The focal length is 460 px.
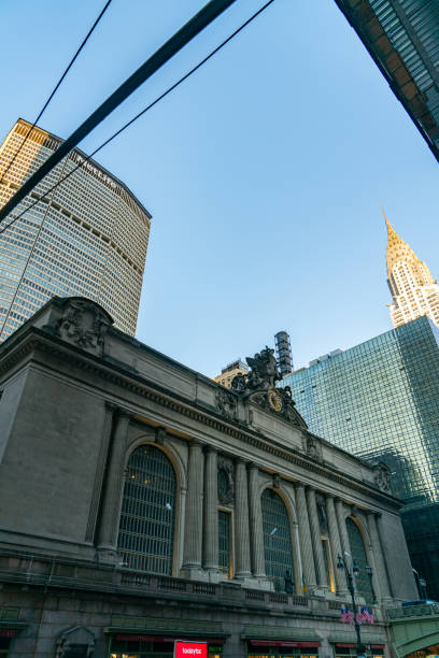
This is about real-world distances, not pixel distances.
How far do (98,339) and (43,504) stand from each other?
1000cm

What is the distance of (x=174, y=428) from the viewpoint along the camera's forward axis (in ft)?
98.3

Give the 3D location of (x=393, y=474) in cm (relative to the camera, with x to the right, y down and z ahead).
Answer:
(2801, 2350, 7438)

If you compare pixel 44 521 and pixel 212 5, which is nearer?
pixel 212 5

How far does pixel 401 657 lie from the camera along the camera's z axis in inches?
1435

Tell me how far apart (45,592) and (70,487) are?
5.68 meters

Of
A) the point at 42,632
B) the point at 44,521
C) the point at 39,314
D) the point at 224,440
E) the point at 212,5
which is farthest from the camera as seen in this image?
the point at 224,440

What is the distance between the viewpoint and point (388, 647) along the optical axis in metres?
37.6

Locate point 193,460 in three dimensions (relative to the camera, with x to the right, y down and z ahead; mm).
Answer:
(-1743, 8716, 30516)

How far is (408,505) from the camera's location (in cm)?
7144

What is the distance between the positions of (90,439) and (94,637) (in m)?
9.28

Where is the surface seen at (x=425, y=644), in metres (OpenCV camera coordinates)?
(15.88, 24.34, 35.56)

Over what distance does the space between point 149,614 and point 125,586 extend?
1.86 m

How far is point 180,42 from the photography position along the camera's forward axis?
17.8 ft

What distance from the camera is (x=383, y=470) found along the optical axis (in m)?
53.8

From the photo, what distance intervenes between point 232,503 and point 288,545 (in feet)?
26.3

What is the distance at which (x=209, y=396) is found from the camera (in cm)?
3478

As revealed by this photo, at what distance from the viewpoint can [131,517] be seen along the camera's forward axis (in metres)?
26.3

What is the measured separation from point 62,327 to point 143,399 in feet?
21.9

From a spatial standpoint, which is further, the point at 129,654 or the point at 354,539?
the point at 354,539

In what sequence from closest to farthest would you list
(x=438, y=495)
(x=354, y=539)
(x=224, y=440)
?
(x=224, y=440) → (x=354, y=539) → (x=438, y=495)

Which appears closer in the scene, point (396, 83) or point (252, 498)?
point (396, 83)

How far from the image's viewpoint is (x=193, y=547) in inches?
1087
